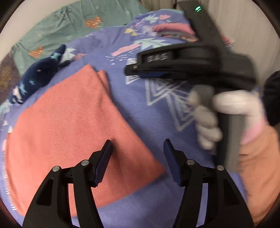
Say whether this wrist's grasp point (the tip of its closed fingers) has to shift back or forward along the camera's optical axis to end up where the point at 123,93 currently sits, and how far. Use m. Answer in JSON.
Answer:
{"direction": "forward", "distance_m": 0.049}

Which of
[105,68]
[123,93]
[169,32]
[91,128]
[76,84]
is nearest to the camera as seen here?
[91,128]

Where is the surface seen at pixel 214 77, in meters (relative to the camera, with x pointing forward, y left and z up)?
(0.070, -0.063, 0.030)

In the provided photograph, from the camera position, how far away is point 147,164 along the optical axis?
111 mm

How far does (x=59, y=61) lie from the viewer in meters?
0.275

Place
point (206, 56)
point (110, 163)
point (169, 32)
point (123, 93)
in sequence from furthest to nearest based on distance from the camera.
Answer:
point (169, 32)
point (123, 93)
point (110, 163)
point (206, 56)

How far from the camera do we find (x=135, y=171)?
11.0 cm

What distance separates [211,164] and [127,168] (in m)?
0.112

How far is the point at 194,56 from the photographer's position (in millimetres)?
68

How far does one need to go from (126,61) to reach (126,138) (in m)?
0.180

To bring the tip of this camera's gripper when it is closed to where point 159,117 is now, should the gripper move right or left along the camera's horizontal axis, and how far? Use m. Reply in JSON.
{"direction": "right", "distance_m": 0.030}

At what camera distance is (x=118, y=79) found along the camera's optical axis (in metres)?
0.197

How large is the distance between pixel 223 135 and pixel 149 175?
0.091 meters

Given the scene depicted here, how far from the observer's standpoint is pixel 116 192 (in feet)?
0.324

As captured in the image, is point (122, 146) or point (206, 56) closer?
point (206, 56)

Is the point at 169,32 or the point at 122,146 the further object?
the point at 169,32

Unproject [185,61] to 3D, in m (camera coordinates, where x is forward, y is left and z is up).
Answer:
(0.074, -0.037, 0.042)

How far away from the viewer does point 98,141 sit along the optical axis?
134 millimetres

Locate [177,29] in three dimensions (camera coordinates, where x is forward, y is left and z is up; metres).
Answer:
(0.246, -0.121, 0.265)

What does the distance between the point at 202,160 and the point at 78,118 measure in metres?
0.196

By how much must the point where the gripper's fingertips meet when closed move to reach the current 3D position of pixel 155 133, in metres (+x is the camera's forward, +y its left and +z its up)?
(0.012, -0.021, 0.009)

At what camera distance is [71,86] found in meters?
0.202

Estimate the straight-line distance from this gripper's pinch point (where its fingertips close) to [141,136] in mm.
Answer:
12

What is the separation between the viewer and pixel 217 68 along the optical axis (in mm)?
61

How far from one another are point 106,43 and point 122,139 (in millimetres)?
579

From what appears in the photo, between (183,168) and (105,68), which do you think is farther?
(105,68)

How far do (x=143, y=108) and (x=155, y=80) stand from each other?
0.063 meters
